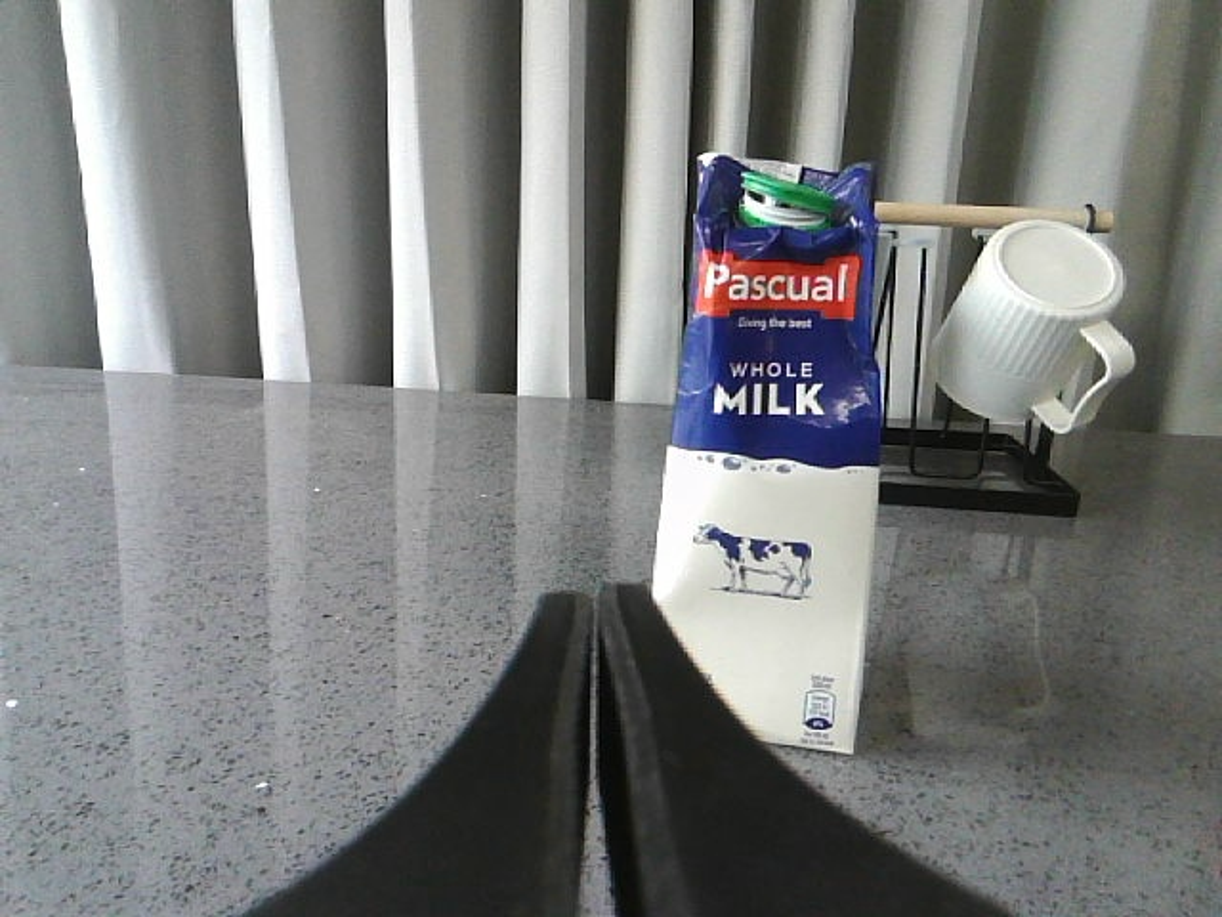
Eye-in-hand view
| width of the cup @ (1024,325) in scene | 3.8 in |
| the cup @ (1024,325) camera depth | 20.2 in |
